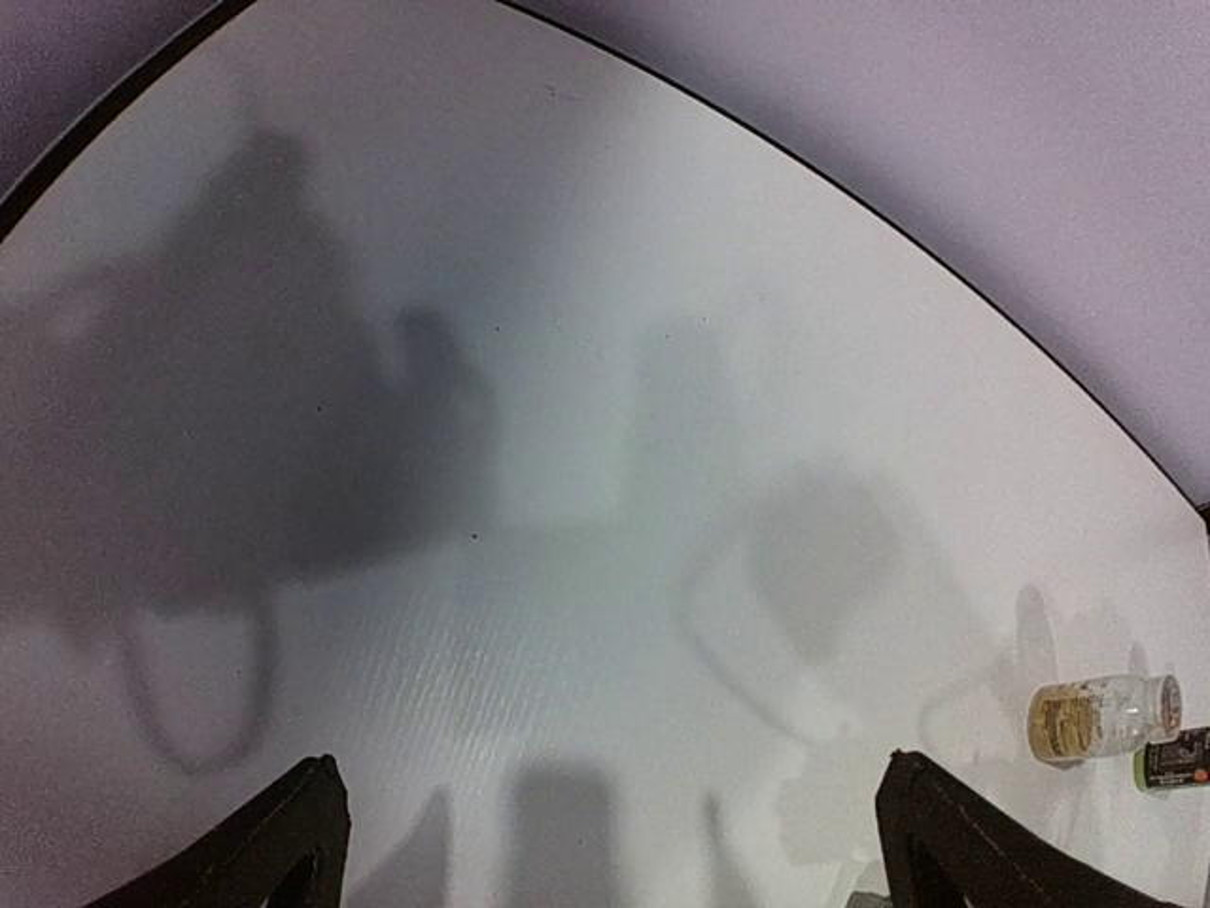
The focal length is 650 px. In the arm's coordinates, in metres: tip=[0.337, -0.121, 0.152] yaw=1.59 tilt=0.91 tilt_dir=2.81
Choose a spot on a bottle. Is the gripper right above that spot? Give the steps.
Bottle: pixel (1099, 717)
Going straight down, the gripper lands at: (444, 759)
Error right in the image ≈ 0.346 m
Error up in the image ≈ -0.018 m, ignoring height (the point only appears above the landing spot because of the viewpoint)
Image right, in the arm's axes = (cos(yaw), sin(yaw)) = (cos(1.59), sin(1.59)) = (-0.019, 1.000)
Image up, in the arm's axes = (-sin(yaw), cos(yaw)) = (-1.000, -0.019)
Move = error right × image right + error up × image up = 0.346 × (-0.019, 1.000) + (-0.018) × (-1.000, -0.019) = (0.011, 0.346) m
New position = tip + move = (0.337, -0.121) + (0.011, 0.346) = (0.348, 0.225) m
Distance to move = √(0.011² + 0.346²) = 0.346 m
Lined up (within 0.02 m)? 0.346 ≥ 0.02, so no
